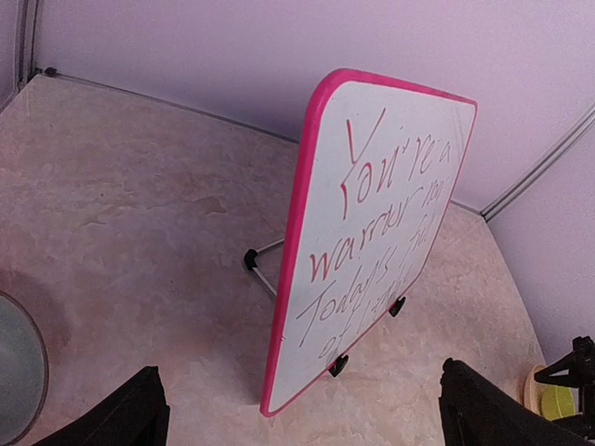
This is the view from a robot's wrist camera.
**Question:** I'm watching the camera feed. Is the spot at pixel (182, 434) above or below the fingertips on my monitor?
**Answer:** Below.

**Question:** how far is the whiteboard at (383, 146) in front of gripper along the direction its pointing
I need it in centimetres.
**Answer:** Approximately 13.3cm.

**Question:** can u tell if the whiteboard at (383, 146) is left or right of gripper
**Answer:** Right.

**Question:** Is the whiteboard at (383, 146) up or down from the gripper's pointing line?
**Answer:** Up.

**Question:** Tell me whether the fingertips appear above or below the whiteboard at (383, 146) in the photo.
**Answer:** Below.

